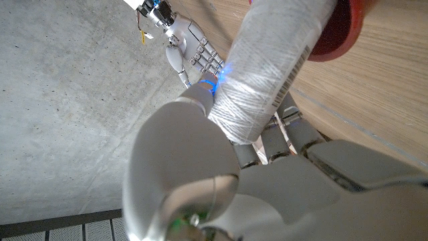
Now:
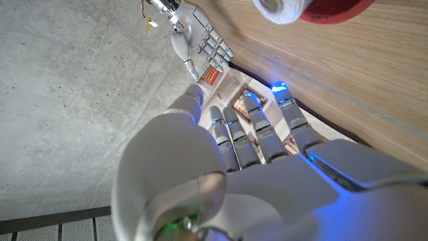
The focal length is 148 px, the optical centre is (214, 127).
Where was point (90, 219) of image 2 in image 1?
[80, 226]
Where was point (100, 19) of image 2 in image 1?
[98, 24]
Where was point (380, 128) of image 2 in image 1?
[370, 146]
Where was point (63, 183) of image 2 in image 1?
[53, 188]
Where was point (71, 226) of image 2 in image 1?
[58, 233]
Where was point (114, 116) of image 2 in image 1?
[108, 121]
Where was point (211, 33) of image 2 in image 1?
[206, 46]
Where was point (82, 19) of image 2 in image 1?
[79, 24]
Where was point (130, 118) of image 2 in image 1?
[124, 123]
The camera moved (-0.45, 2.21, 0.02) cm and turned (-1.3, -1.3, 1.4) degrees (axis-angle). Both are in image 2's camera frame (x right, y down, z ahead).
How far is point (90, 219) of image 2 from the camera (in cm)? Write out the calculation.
Match in image 1: (80, 226)
Lens distortion: small, but non-square pixels can throw off triangulation
Depth ≈ 118.1 cm
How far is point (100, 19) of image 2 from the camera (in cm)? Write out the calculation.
Match in image 1: (98, 24)
Lens distortion: small, but non-square pixels can throw off triangulation
Depth ≈ 64.3 cm
